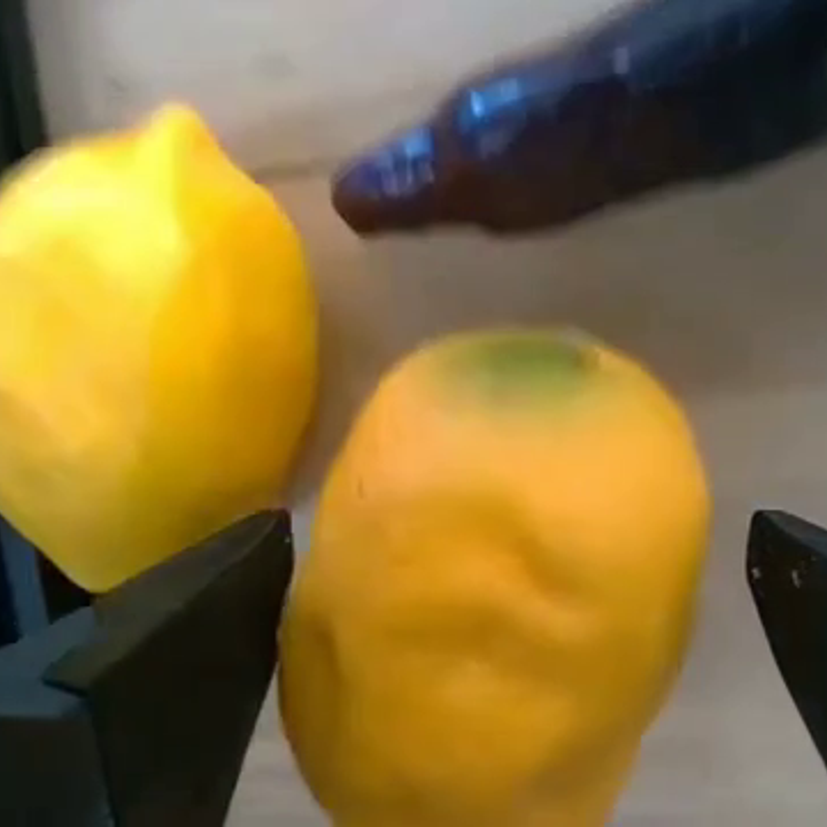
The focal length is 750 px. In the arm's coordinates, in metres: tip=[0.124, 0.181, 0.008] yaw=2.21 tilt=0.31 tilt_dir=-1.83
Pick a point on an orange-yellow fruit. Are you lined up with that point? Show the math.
Orange-yellow fruit: at (490, 609)
Going straight down, the gripper lands at: (530, 549)
Offset right in the picture ≈ 0.000 m
Offset up in the picture ≈ 0.001 m
Picture right, in the arm's axes = (cos(yaw), sin(yaw)) = (cos(2.21), sin(2.21)) = (-0.597, 0.803)
Picture up, in the arm's axes = (-sin(yaw), cos(yaw)) = (-0.803, -0.597)
Move = offset right × picture right + offset up × picture up = 0.000 × (-0.597, 0.803) + 0.001 × (-0.803, -0.597) = (-0.001, -0.001) m
Target = tip + move = (0.124, 0.181) + (-0.001, -0.001) = (0.123, 0.180) m
Length of the move = √((-0.001)² + (-0.001)²) = 0.001 m
Lined up (within 0.02 m)? 0.001 < 0.02, so yes
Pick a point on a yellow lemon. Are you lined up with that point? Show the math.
Yellow lemon: at (125, 343)
Going straight down, the gripper lands at: (530, 549)
Offset right in the picture ≈ -0.049 m
Offset up in the picture ≈ 0.030 m
Picture right, in the arm's axes = (cos(yaw), sin(yaw)) = (cos(2.21), sin(2.21)) = (-0.597, 0.803)
Picture up, in the arm's axes = (-sin(yaw), cos(yaw)) = (-0.803, -0.597)
Move = offset right × picture right + offset up × picture up = -0.049 × (-0.597, 0.803) + 0.030 × (-0.803, -0.597) = (0.005, -0.057) m
Target = tip + move = (0.124, 0.181) + (0.005, -0.057) = (0.129, 0.124) m
Length of the move = √(0.005² + (-0.057)²) = 0.057 m
Lined up (within 0.02 m)? 0.057 ≥ 0.02, so no
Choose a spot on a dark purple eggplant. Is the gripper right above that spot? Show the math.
Dark purple eggplant: at (688, 104)
Going straight down, the gripper lands at: (530, 549)
Offset right in the picture ≈ 0.020 m
Offset up in the picture ≈ 0.061 m
Picture right, in the arm's axes = (cos(yaw), sin(yaw)) = (cos(2.21), sin(2.21)) = (-0.597, 0.803)
Picture up, in the arm's axes = (-sin(yaw), cos(yaw)) = (-0.803, -0.597)
Move = offset right × picture right + offset up × picture up = 0.020 × (-0.597, 0.803) + 0.061 × (-0.803, -0.597) = (-0.061, -0.020) m
Target = tip + move = (0.124, 0.181) + (-0.061, -0.020) = (0.063, 0.161) m
Length of the move = √((-0.061)² + (-0.020)²) = 0.064 m
Lined up (within 0.02 m)? 0.064 ≥ 0.02, so no
